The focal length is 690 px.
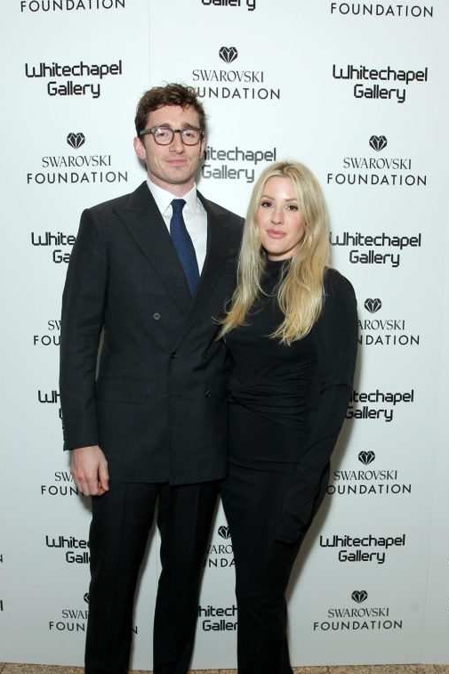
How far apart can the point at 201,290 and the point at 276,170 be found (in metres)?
0.43

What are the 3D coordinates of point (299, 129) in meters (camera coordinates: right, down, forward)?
(0.28, -0.78, 2.67)

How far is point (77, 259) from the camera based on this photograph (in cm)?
222

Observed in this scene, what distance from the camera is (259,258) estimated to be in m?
2.19

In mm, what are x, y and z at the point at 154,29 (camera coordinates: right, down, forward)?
(-258, -1117, 2601)

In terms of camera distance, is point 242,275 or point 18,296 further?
point 18,296

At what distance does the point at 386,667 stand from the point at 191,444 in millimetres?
1503

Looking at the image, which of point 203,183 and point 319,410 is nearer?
point 319,410

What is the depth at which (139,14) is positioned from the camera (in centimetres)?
259

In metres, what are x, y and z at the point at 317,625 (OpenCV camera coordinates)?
(0.40, 1.23, 2.91)

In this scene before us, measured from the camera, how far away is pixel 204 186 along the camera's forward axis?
2.69 meters

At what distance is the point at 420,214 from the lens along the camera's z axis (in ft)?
9.00

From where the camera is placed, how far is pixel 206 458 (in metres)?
2.23

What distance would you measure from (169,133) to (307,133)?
66 cm

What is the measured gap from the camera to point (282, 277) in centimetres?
213

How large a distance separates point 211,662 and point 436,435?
1.35 metres

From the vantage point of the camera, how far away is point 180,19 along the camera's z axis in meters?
2.60

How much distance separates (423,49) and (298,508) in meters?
1.78

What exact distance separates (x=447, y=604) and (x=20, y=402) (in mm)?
2001

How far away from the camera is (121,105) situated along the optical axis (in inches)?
103

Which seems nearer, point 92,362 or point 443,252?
point 92,362
